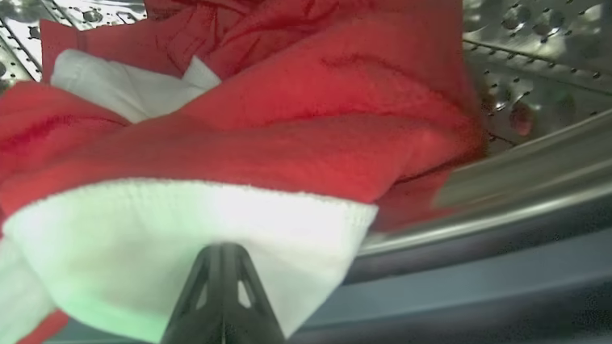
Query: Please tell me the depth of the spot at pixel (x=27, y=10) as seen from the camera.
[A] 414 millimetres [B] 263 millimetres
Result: B
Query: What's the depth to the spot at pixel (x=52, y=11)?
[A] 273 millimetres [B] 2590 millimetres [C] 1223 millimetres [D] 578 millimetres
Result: A
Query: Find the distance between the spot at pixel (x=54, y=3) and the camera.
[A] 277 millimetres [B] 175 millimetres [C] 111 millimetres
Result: A
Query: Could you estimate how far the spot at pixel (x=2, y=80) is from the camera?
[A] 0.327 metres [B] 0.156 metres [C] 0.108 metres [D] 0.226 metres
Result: D
